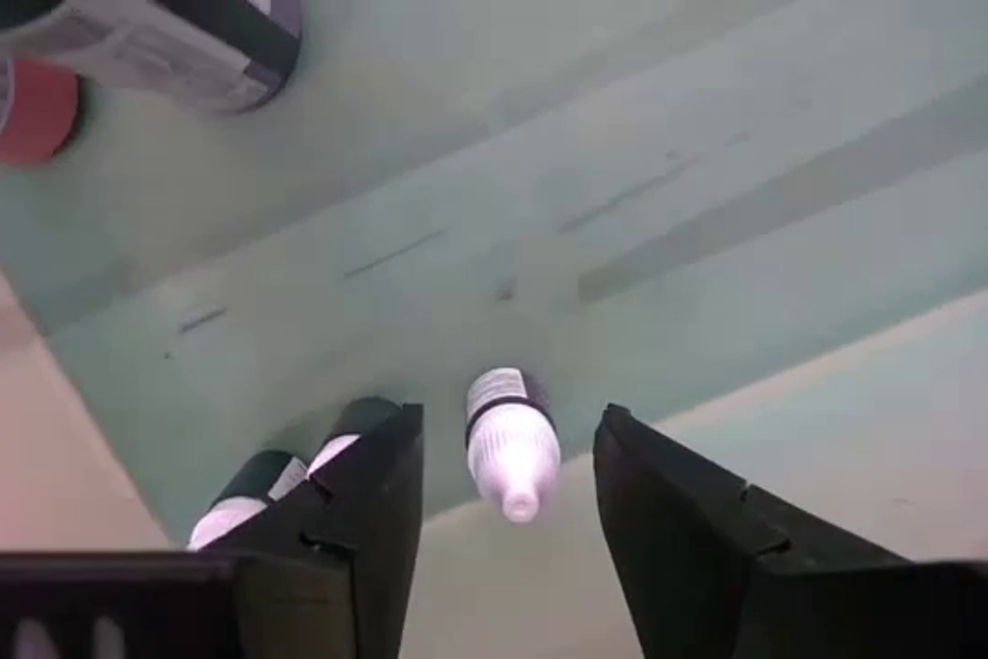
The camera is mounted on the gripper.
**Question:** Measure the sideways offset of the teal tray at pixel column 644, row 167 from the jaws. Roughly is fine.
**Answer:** right by 3 cm

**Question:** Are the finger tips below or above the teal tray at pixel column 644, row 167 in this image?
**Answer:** below

